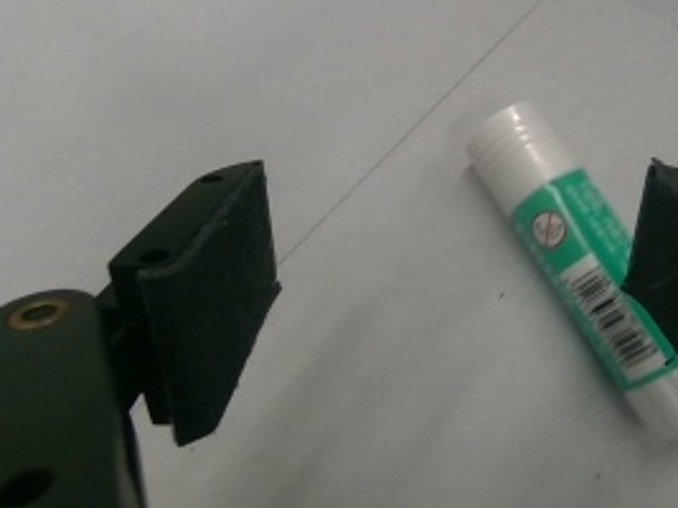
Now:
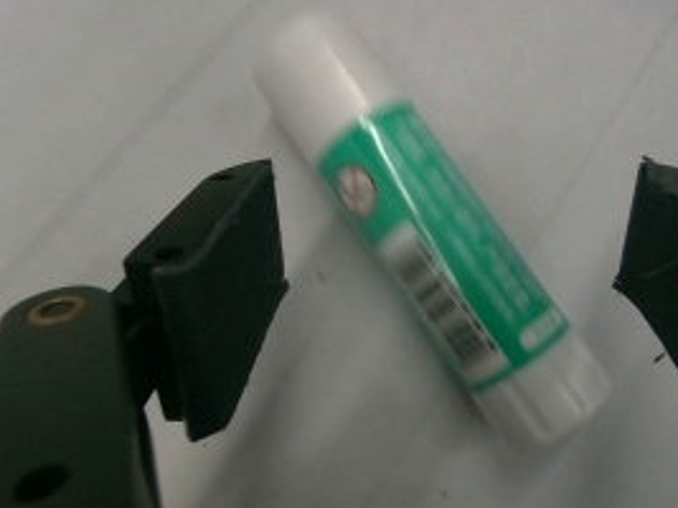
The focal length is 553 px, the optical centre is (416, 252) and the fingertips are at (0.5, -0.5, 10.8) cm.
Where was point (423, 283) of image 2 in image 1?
[599, 301]
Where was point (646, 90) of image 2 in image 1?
out of view
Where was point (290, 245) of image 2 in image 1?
[475, 271]
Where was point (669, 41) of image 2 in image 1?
out of view
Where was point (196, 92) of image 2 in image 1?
[410, 156]
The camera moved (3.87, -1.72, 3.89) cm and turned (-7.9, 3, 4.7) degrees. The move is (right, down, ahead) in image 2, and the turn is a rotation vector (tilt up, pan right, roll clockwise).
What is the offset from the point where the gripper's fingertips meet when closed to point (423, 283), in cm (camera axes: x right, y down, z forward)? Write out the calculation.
Match in image 1: (599, 301)
Lens distortion: small
With the camera's turn undone = (599, 301) rotated by (7.9, -3, -4.7) degrees = (567, 211)
Disparity in x = 567 − 423 = 144 px
Pixels from centre = 567 − 416 = 151 px
Depth = (focal length × move right − pixels from centre × move ahead) / disparity = (553 × 3.87 − 151 × 3.89) / 144 = (2140.11 − 587.39) / 144 = 1552.72 / 144 = 10.8 cm
Right of the camera = (x − centre x) × depth / focal length = (423 − 416) × 10.8 / 553 = 0.1 cm
Down from the camera = (y − centre y) × depth / focal length = (283 − 252) × 10.8 / 553 = 0.6 cm
From the fingertips = (right, down, depth) − fingertips = (0.1, 0.6, 10.8) − (0.5, -0.5, 10.8) = (-0.4, 1.1, 0.0) cm
Would closing now pinch that exact spot? maybe
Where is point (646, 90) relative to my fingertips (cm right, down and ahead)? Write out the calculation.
Match in image 1: out of view, so can't triangulate
Estimated depth ≈ 14.9 cm
Right of the camera = (x − centre x) × depth / focal length = (646 − 416) × 14.9 / 553 = 6.2 cm
Down from the camera = (y − centre y) × depth / focal length = (90 − 252) × 14.9 / 553 = -4.4 cm
From the fingertips = (right, down, depth) − fingertips = (6.2, -4.4, 14.9) − (0.5, -0.5, 10.8) = (5.7, -3.9, 4.1) cm
Would closing now pinch that exact spot? no
